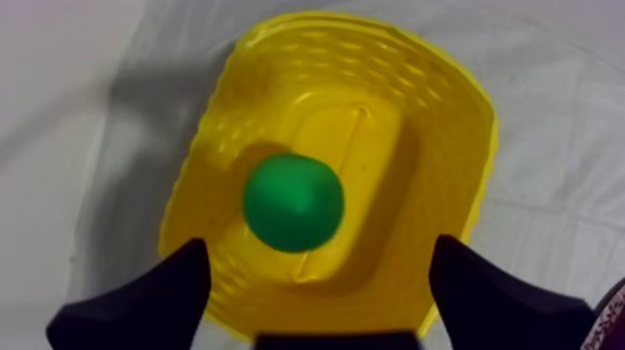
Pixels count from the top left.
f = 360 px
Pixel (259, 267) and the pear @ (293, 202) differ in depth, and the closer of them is the pear @ (293, 202).
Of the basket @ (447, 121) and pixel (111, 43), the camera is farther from pixel (111, 43).
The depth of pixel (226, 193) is 29.2cm.
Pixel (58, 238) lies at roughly 32.1cm from the camera.
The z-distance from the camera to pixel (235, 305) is 24.6cm.
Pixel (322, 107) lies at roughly 34.1cm from the camera.
